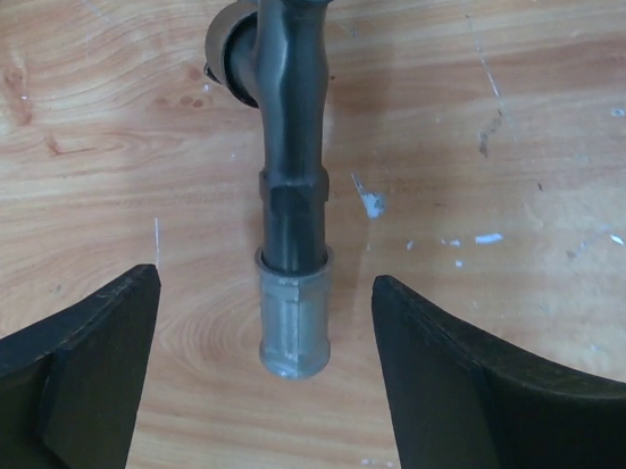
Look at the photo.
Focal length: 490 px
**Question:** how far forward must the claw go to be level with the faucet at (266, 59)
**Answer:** 0.028 metres

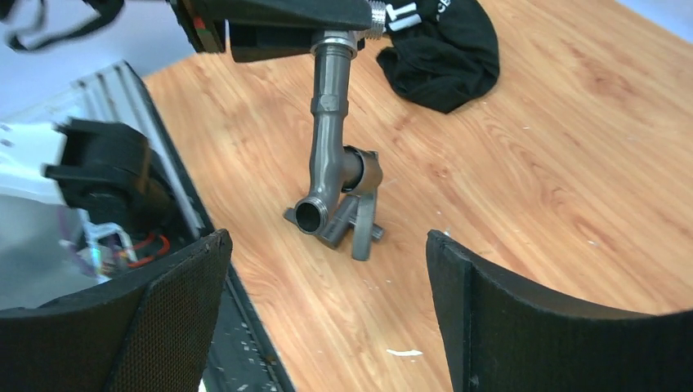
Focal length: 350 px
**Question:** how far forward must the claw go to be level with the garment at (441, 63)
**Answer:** 0.382 metres

